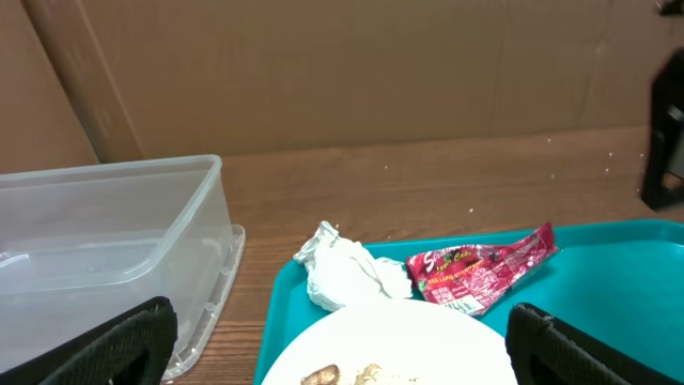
**Question:** State whether the white plate at pixel (409, 336) lies to the right or left of the teal tray at pixel (606, 285) as seen in the image. Format: JSON
**Answer:** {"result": "left"}

**Question:** The red wrapper stays still: does the gripper need to go right to line up with it? Format: JSON
**Answer:** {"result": true}

**Question:** Going by the picture alone, is the white plate at pixel (409, 336) up or down from the red wrapper? One word. Format: JSON
**Answer:** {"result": "down"}

